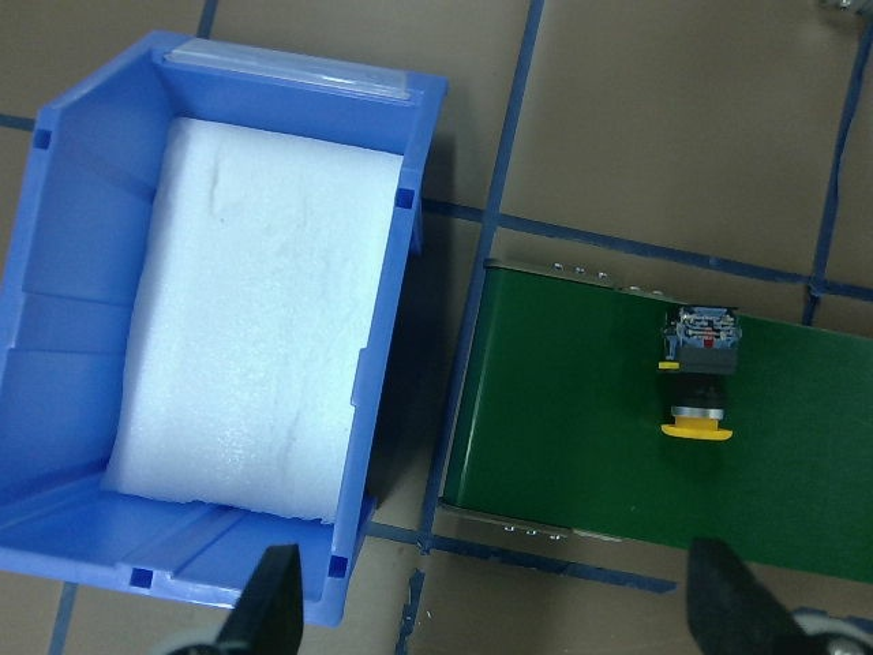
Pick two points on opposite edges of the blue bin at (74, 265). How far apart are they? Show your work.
Actual size ≈ 33.3 cm
Edges: (153, 596), (248, 49)
Apparent size = sqrt((248 - 153)^2 + (596 - 49)^2) = 555 px
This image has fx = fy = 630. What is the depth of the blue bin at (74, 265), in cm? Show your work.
Depth = focal length * actual size / apparent size = 630 * 33.3 / 555 = 37.8 cm
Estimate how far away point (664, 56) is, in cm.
47.1
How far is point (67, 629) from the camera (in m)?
0.446
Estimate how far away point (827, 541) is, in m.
0.383
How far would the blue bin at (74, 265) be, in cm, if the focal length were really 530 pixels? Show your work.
Depth = focal length * actual size / apparent size = 530 * 33.3 / 555 = 31.8 cm
